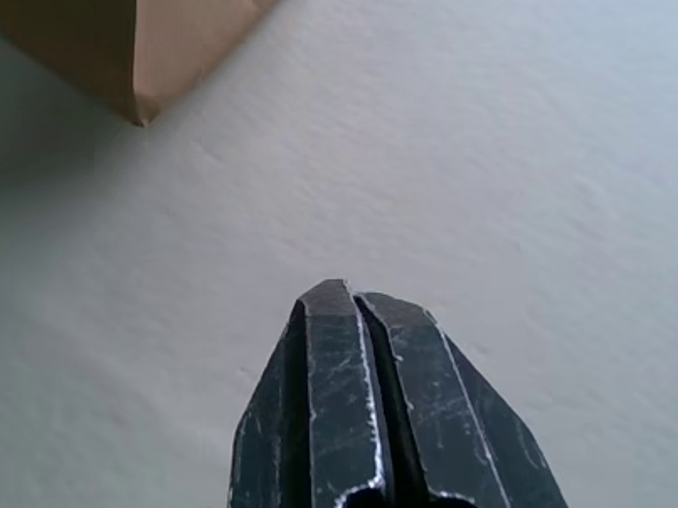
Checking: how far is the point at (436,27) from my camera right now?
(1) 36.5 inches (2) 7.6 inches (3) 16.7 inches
2

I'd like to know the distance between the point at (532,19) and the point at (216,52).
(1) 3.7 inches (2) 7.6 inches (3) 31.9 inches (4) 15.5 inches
1

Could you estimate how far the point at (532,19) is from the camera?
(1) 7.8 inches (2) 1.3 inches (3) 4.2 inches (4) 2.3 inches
1

